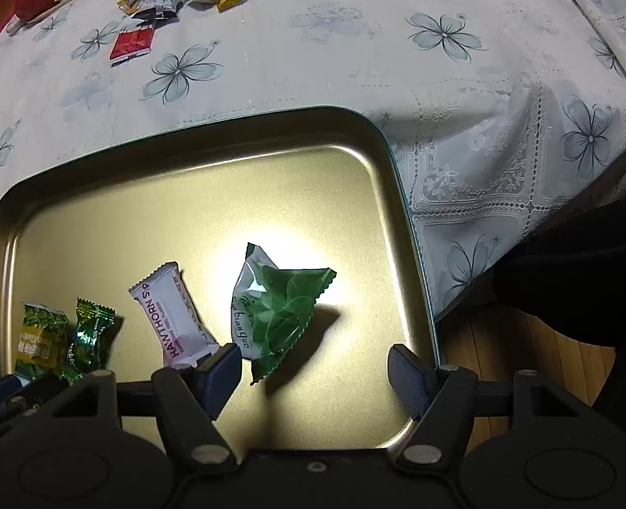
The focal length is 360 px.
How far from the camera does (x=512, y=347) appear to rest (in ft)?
1.537

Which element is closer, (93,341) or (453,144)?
(93,341)

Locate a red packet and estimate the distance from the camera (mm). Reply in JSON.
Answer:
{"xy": [133, 42], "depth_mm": 298}

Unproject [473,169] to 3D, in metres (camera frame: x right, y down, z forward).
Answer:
(0.118, -0.063, 0.245)

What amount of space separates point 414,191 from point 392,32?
164 millimetres

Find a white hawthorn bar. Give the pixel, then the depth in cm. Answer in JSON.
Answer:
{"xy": [173, 317], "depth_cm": 19.3}

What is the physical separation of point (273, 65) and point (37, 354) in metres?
0.284

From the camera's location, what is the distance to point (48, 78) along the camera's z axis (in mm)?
316

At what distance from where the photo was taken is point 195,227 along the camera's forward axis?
225mm

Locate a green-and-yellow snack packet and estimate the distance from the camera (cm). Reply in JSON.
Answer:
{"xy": [39, 337], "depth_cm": 18.0}

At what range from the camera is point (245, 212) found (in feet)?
0.741

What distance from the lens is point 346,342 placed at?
19.5cm

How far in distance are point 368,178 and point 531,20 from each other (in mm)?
312

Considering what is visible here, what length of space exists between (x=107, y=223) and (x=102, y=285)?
1.79 inches

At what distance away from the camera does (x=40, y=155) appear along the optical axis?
10.66 inches

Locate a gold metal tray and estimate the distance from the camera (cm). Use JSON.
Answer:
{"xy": [193, 196], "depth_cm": 23.2}

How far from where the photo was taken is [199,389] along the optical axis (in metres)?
0.097

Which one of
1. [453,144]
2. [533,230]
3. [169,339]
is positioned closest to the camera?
[169,339]

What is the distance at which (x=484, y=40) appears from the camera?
0.920 ft

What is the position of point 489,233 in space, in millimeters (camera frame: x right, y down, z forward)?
(150, -18, 283)

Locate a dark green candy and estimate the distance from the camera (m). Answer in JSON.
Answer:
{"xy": [89, 337], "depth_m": 0.190}

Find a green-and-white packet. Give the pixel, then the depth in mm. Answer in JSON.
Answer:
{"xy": [277, 312], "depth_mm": 177}
